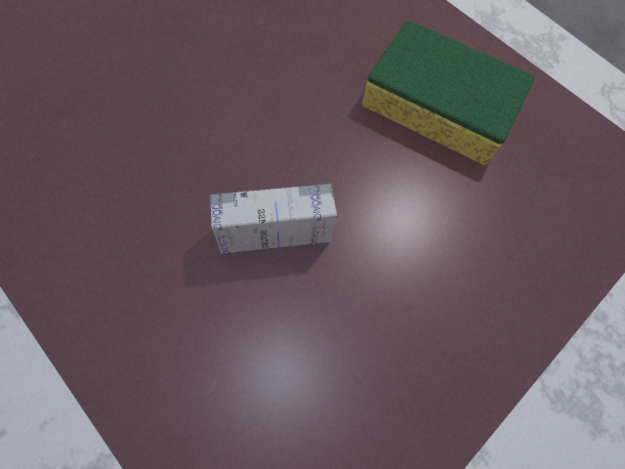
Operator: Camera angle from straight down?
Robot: About 24 degrees
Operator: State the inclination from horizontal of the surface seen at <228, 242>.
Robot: About 90 degrees
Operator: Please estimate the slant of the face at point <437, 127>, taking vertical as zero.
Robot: About 0 degrees
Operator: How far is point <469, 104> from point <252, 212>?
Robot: About 17 cm
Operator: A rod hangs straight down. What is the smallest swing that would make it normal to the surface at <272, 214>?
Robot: About 0 degrees
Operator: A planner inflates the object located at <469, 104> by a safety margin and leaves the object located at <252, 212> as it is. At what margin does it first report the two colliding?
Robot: About 9 cm
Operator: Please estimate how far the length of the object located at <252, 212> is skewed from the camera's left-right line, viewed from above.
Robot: About 8 degrees
